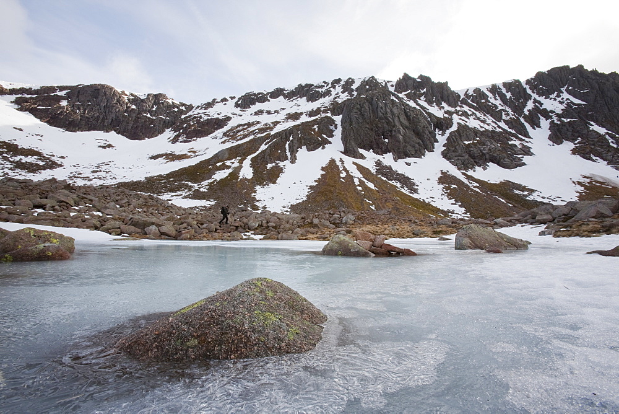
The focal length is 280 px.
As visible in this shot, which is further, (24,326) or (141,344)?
(24,326)

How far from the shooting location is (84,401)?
2191 mm

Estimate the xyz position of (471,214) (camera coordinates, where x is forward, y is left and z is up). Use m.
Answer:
(53.25, -30.61, -1.46)

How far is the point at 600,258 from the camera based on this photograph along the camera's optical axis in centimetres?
879

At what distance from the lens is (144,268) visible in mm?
8898

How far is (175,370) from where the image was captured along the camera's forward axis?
2.71 m

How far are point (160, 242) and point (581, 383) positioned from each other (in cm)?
2162

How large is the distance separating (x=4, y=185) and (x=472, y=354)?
33879 mm

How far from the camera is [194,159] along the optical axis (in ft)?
249

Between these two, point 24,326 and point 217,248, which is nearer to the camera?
point 24,326

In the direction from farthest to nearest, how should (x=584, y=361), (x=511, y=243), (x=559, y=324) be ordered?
(x=511, y=243) → (x=559, y=324) → (x=584, y=361)

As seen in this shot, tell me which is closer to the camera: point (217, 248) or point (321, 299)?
point (321, 299)

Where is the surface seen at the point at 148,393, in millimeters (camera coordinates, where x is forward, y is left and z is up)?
(2311, 1318, -1521)

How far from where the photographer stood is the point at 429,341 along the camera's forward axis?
3.36 m

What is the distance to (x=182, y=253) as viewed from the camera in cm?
1313

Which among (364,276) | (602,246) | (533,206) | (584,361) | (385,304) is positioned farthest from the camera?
(533,206)

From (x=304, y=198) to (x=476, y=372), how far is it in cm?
5095

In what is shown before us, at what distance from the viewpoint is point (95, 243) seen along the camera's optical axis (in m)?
16.4

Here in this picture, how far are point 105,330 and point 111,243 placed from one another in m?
16.1

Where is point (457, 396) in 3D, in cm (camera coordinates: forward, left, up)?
(225, -117, -150)

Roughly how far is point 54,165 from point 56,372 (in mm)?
101136

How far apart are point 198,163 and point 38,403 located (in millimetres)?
73831

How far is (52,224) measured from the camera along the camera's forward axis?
1875cm
